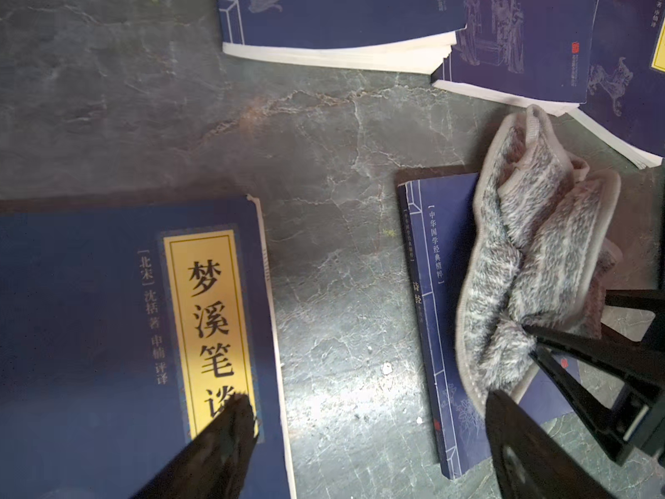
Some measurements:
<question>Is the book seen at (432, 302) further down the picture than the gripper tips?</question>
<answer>No.</answer>
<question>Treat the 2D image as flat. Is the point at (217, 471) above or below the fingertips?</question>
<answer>The point at (217, 471) appears below the fingertips in the 2D image.</answer>
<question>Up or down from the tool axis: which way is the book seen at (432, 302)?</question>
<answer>In the tool frame, the vertical direction toward the book seen at (432, 302) is down.</answer>
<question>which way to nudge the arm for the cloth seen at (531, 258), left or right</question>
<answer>The cloth seen at (531, 258) is positioned to the gripper's right.</answer>
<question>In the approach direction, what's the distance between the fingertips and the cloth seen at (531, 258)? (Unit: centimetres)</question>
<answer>The forward distance from the fingertips along the approach axis to the cloth seen at (531, 258) is 11.0 centimetres.</answer>
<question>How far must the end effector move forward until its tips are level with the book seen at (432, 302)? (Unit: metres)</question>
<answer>To be level with the book seen at (432, 302), the gripper must still advance 0.087 metres.</answer>
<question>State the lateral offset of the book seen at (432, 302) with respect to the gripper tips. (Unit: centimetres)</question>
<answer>Relative to the jaws, the side-to-side position of the book seen at (432, 302) is 4.1 centimetres right.</answer>
